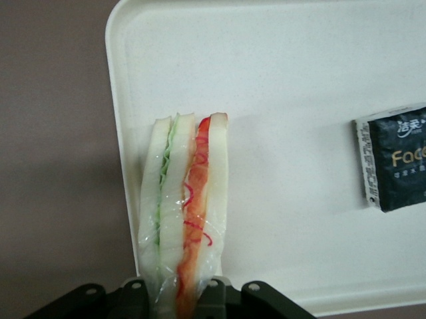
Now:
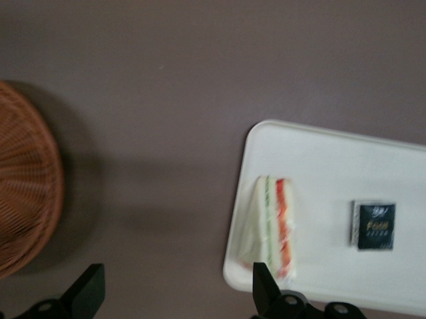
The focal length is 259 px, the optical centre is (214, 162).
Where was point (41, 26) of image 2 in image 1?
out of view
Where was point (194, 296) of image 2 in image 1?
out of view
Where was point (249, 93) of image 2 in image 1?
out of view
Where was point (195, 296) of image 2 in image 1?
out of view
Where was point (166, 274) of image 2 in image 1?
out of view
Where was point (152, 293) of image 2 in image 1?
out of view
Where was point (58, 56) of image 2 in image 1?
out of view
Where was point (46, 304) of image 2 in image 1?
on the gripper
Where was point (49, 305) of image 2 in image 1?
on the gripper
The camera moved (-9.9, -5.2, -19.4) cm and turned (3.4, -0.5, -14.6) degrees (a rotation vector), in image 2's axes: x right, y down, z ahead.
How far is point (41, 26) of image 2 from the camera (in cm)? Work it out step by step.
Match in image 1: out of view, so can't triangulate
Depth ≈ 36.7 cm
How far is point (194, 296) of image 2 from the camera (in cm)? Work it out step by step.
Match in image 1: out of view, so can't triangulate
Depth ≈ 41.2 cm
